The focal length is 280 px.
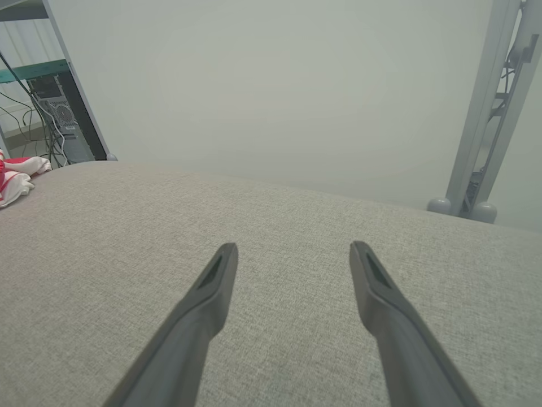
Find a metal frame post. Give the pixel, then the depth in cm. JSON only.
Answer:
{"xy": [485, 113], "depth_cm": 42.3}

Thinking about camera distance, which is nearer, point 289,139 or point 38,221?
point 38,221

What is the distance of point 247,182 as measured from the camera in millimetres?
371

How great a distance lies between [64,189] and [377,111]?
1.634ft

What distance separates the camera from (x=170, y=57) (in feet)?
2.166

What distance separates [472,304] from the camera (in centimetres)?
15.3

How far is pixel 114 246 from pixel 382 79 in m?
0.463

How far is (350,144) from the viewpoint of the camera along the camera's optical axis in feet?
1.798

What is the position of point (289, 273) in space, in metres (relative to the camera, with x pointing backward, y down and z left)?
(-0.192, 0.049, -0.013)

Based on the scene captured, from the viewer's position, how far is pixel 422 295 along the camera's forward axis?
6.42 inches

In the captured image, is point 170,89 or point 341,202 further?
point 170,89

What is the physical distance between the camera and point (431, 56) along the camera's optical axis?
0.423 m

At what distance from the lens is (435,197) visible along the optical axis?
0.517 meters

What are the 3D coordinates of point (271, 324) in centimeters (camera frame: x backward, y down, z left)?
(-15.6, 7.0, 0.0)

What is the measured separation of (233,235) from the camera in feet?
0.794

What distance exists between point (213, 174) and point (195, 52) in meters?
0.359

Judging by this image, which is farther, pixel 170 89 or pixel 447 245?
pixel 170 89

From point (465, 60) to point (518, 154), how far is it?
173mm
